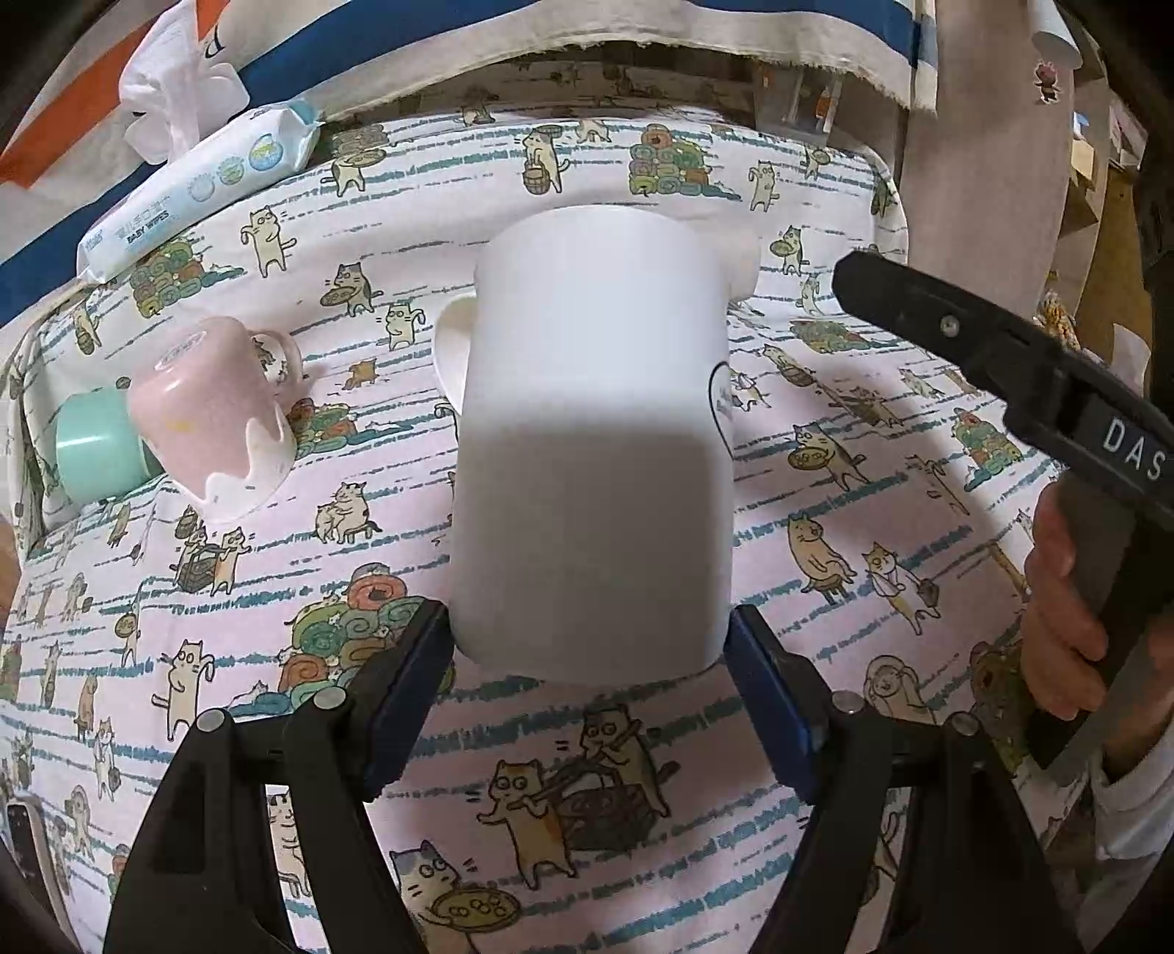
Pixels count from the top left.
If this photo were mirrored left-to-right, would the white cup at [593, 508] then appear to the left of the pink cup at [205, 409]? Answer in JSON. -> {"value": "yes"}
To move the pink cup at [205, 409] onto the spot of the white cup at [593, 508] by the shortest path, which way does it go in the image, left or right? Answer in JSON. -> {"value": "right"}
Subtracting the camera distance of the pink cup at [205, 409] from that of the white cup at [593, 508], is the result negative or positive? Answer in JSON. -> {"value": "negative"}
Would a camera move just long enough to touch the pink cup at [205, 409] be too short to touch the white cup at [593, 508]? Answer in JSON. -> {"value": "no"}
